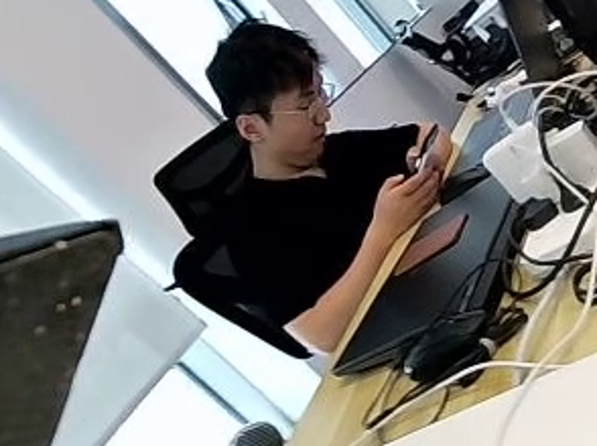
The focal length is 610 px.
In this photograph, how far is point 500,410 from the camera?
18.38 inches

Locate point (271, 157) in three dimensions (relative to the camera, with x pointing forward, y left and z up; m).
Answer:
(1.180, 0.049, 0.125)

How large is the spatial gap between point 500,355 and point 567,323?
0.075 metres

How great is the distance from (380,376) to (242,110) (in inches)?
23.38

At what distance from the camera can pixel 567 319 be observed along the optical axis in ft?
1.647

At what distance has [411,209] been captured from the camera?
1071 mm

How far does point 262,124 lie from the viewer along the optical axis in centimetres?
112.8

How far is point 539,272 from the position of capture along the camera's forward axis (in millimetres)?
573

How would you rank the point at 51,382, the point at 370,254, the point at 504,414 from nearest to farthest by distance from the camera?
the point at 51,382
the point at 504,414
the point at 370,254

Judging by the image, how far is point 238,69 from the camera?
1.098 meters

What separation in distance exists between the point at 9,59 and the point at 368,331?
132.7 centimetres

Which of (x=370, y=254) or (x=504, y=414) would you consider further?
(x=370, y=254)

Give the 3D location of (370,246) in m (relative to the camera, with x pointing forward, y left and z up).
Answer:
(1.089, -0.128, -0.042)

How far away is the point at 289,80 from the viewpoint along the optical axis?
1.085 m

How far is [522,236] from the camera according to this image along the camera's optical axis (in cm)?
64.1

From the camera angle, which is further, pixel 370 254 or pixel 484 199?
pixel 370 254

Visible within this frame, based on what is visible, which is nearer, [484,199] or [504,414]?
[504,414]

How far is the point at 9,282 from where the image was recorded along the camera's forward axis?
74 millimetres

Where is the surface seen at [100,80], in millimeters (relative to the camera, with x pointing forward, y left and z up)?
(1836, 540, 403)

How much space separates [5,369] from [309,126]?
42.39 inches

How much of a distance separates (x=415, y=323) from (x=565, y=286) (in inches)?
7.68

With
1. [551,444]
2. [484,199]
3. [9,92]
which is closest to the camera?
[551,444]
